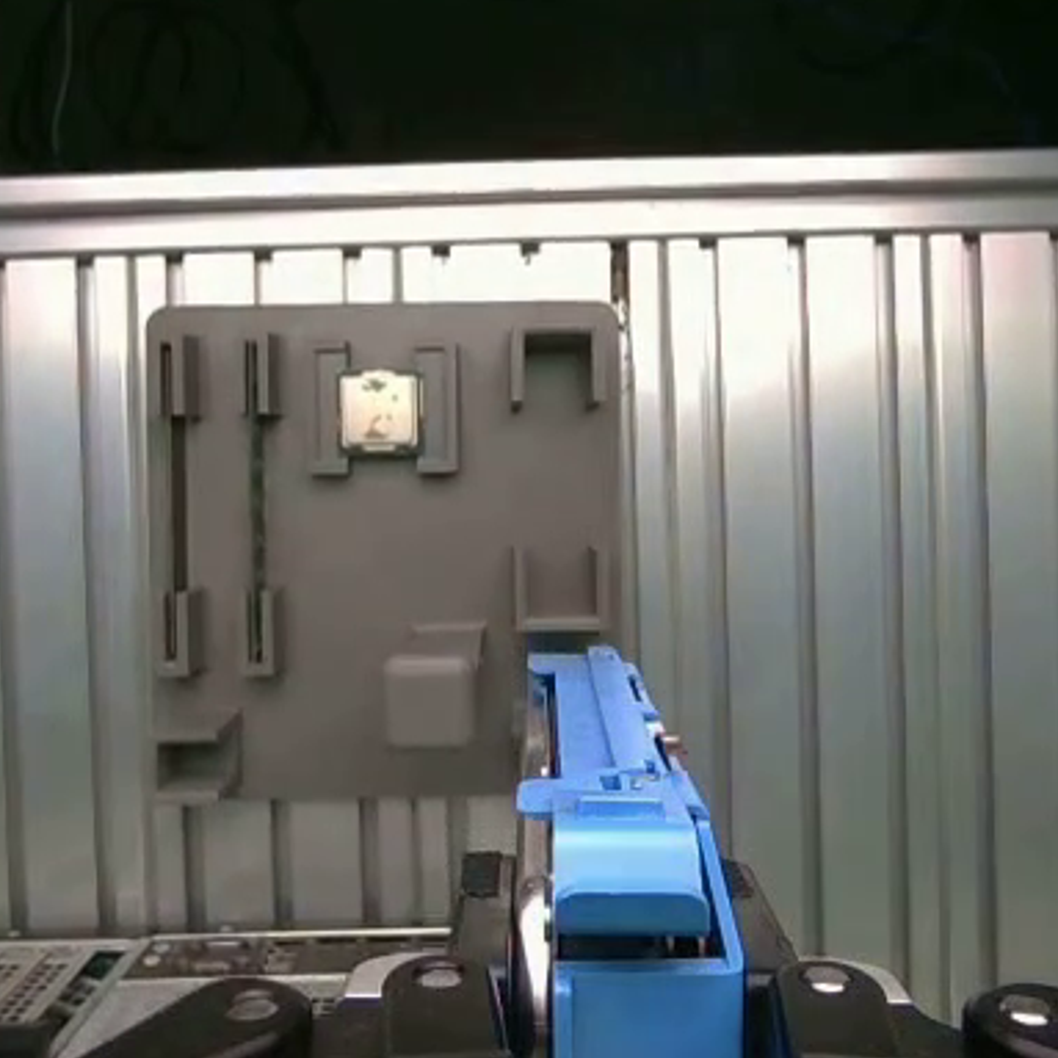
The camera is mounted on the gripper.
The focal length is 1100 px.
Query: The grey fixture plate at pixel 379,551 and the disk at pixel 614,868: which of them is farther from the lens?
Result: Probably the grey fixture plate.
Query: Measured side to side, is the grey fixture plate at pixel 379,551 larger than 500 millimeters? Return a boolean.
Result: False
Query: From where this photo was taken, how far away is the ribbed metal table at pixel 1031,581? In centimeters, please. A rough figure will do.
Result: 49 centimeters from the camera.
